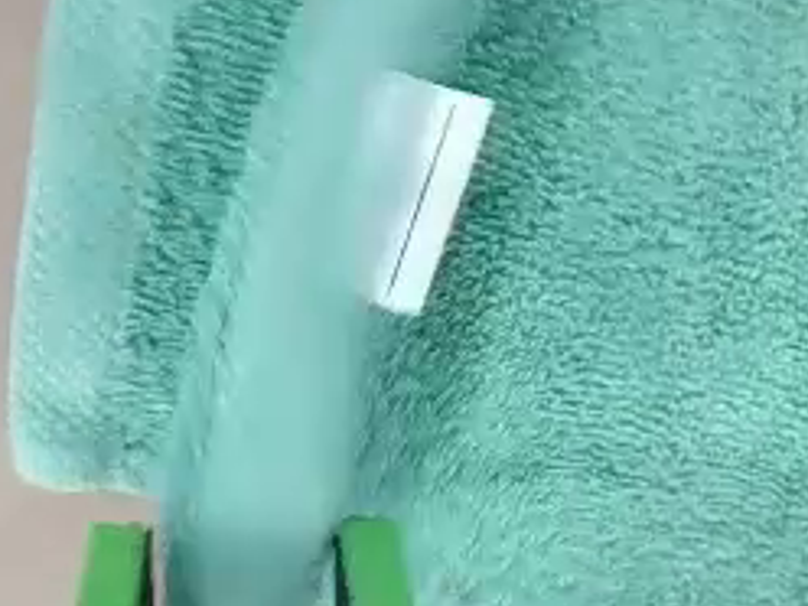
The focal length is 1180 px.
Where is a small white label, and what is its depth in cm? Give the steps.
Pixel: (421, 193)
Edges: (365, 298), (436, 85)
Size in the image = sqrt((436 - 365)^2 + (298 - 85)^2) = 225 px
Physical size ≈ 3.0 cm
Distance from the camera = focal length * physical size / size in the image = 1180 * 3.0 / 225 = 15.7 cm
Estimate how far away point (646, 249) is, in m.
0.156
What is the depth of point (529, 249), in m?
0.159
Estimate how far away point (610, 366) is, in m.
0.162
